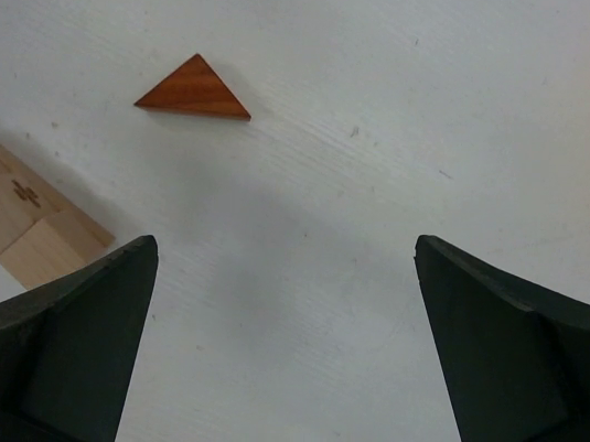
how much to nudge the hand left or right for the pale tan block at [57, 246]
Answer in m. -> 0.107 left
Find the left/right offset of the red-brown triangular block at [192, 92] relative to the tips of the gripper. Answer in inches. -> 1.9 left
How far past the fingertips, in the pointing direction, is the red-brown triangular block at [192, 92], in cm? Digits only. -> 9.2
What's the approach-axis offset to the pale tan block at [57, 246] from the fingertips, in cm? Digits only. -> 2.3
